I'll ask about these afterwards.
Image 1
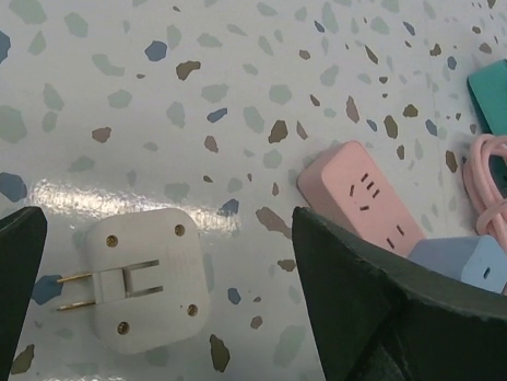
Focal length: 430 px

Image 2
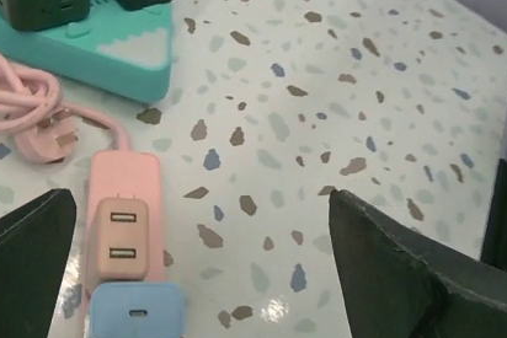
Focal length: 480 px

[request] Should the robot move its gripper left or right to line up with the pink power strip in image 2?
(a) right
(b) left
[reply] (b)
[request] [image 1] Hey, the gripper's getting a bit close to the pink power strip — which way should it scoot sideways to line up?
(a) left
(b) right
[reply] (b)
